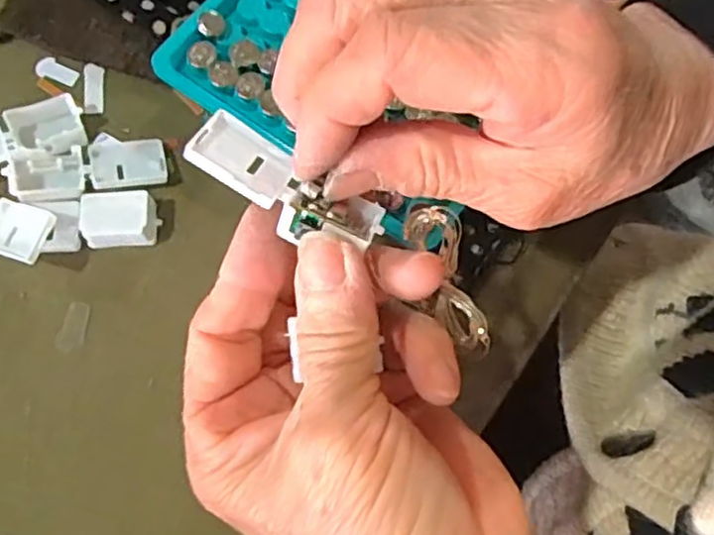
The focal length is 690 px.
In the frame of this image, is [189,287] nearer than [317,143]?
No

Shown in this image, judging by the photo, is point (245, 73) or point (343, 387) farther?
point (245, 73)

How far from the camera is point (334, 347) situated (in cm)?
17.8

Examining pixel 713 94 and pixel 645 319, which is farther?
pixel 645 319

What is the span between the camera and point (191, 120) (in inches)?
10.92

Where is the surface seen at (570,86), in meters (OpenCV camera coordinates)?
(0.047, -0.040, 0.153)

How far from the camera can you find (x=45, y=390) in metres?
0.24

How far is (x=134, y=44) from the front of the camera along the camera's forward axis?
0.920 ft

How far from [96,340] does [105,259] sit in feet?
0.10

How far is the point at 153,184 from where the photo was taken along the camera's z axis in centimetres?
26.5

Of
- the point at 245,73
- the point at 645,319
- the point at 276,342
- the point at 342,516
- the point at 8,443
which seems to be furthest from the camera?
the point at 645,319

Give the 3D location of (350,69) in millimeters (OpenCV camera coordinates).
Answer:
(-1, -45, 157)

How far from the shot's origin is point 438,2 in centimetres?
16.0

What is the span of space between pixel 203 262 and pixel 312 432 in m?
0.12

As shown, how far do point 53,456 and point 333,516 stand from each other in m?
0.12

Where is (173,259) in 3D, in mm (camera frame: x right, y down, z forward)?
(-69, -3, 262)

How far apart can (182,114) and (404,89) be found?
0.487 feet

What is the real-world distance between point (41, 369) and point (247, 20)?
155 mm

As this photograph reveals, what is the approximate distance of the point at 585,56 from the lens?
15.0 cm

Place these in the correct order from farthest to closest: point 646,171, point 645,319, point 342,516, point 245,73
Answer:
point 645,319
point 245,73
point 646,171
point 342,516

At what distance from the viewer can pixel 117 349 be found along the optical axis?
25.1cm

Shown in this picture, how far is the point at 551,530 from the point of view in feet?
0.94
